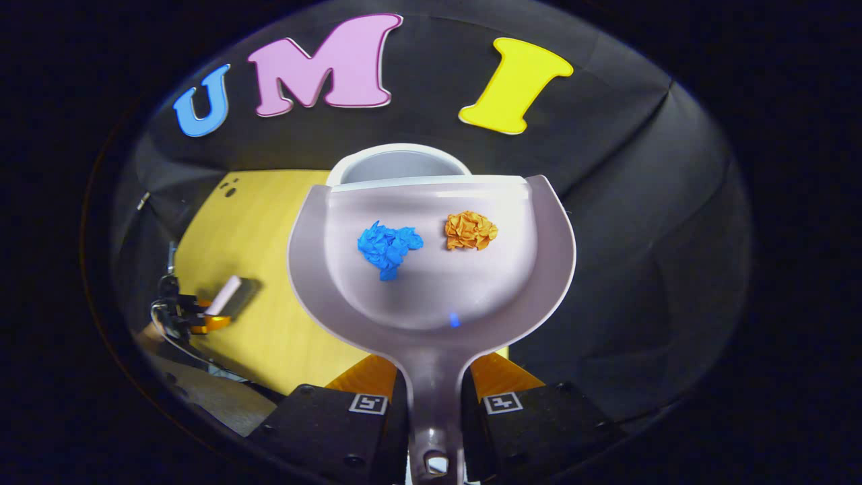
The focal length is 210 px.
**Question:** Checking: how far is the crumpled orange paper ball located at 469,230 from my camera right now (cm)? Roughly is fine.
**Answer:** approximately 17 centimetres

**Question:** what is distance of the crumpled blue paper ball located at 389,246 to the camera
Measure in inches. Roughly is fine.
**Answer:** approximately 7 inches

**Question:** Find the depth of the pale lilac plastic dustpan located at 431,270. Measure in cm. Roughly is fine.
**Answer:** approximately 17 centimetres

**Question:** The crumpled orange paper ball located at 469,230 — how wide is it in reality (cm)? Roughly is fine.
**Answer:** approximately 4 centimetres

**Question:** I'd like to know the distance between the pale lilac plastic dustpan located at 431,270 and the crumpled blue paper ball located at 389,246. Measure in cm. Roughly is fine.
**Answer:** approximately 4 centimetres

